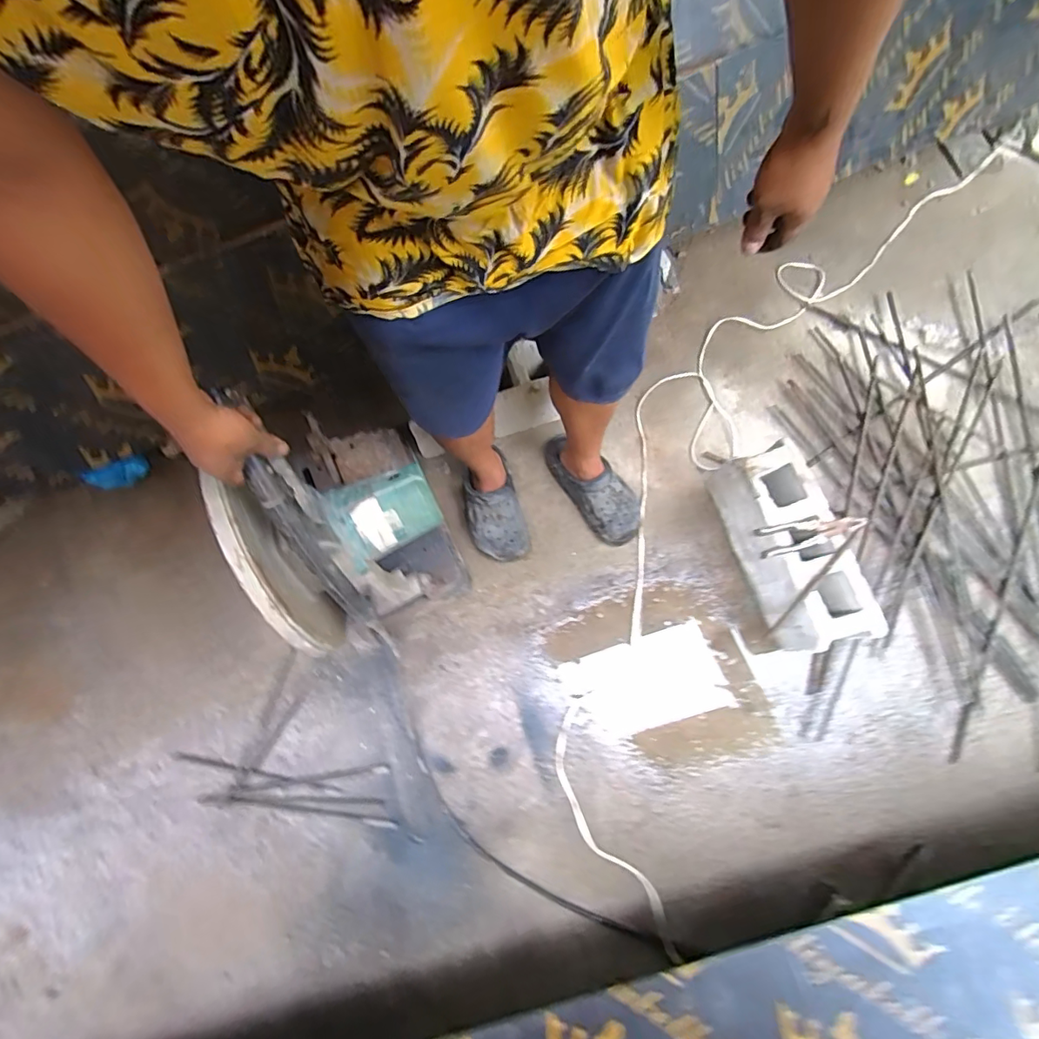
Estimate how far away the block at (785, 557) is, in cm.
104.0
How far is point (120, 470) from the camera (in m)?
1.159
